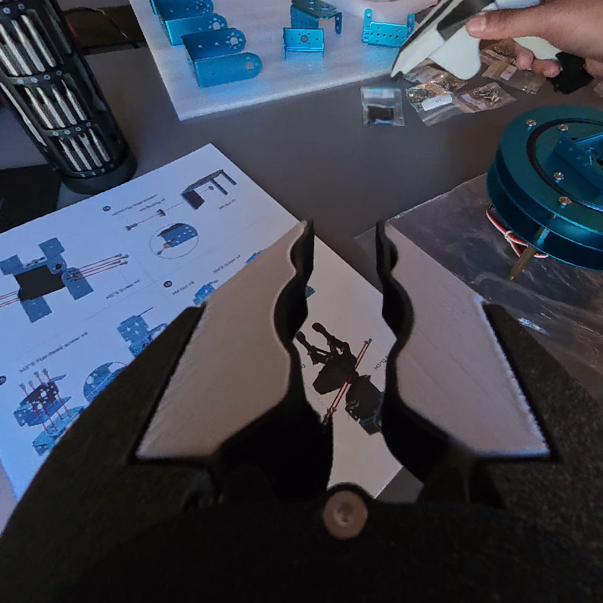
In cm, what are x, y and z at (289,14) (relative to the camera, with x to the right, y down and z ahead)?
(-1.2, -36.1, 45.6)

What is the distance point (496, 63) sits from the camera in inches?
15.41

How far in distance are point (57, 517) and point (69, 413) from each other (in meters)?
0.189

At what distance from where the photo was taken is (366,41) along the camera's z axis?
0.414 meters

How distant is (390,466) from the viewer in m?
0.206

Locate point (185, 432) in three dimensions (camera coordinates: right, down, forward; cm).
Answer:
(-1.9, 2.1, 7.1)

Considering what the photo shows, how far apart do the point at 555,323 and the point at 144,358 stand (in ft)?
0.812

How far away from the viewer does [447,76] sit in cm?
38.0

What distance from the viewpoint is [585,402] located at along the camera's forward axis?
67mm

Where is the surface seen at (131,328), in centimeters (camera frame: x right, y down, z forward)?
(-9.9, 1.3, 25.4)

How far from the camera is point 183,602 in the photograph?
0.164ft

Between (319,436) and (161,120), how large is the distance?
31.0 centimetres

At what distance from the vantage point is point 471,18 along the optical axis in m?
0.275

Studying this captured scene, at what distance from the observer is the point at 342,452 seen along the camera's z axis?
211mm

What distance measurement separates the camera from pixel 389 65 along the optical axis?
1.284 feet
